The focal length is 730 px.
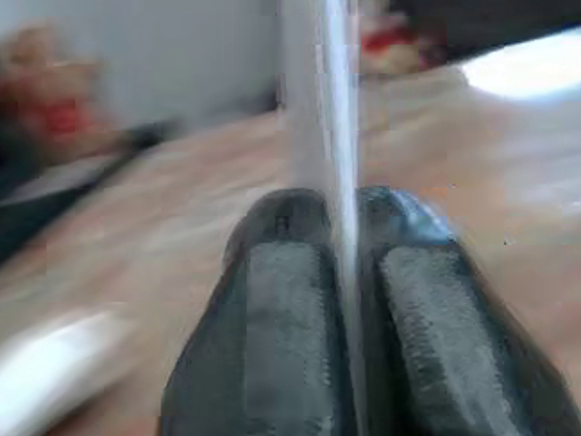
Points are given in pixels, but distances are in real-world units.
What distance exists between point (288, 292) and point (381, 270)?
1.1 cm

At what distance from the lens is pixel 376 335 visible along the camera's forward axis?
7.2cm

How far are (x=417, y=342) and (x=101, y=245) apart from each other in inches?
28.28

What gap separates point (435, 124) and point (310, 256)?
710 millimetres

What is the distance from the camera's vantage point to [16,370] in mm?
450

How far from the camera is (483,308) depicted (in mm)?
68

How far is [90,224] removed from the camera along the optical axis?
82.0 centimetres

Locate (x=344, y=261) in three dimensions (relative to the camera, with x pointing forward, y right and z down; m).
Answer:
(0.080, 0.006, 0.005)

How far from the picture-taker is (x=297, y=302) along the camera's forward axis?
0.219 ft

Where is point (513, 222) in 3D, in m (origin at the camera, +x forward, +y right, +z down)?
(0.471, 0.144, 0.002)

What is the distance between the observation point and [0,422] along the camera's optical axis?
1.348 feet

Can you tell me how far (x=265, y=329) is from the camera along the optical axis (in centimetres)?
6.4

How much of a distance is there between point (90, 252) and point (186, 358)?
706 millimetres

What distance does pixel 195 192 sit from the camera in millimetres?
802

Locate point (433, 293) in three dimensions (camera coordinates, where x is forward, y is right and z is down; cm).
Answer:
(6.9, 1.3, 0.7)

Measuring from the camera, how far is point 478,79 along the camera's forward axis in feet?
2.809
